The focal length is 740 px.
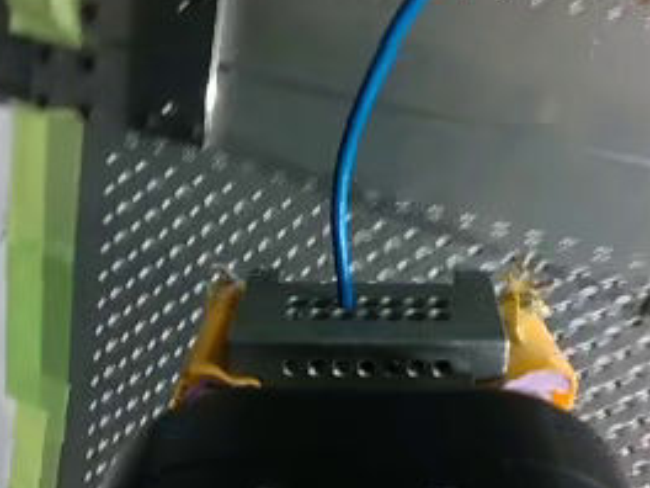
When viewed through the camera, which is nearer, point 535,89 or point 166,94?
point 535,89

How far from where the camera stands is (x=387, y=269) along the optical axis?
1.499 ft

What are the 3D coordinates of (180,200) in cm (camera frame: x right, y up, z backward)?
(-9.3, 2.8, -48.4)

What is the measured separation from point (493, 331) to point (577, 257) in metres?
0.333

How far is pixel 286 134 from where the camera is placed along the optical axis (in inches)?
17.82

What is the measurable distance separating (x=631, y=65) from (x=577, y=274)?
12.0 centimetres

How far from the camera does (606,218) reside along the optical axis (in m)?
0.413

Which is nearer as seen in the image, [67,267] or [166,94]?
[166,94]

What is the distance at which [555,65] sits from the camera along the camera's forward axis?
39.9 centimetres

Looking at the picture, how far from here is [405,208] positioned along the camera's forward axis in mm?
444

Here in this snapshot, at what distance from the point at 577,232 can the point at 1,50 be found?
0.378 meters

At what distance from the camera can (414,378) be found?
113 millimetres

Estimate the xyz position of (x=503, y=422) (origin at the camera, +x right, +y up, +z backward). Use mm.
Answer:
(20, -20, -80)

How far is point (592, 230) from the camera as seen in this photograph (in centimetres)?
41.6

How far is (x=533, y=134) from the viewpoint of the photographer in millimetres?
412

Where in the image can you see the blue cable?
(363,124)

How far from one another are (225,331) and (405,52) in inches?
12.83

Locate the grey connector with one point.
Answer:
(363, 358)

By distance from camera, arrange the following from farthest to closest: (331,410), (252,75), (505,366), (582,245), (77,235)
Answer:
(77,235) > (252,75) > (582,245) > (505,366) > (331,410)
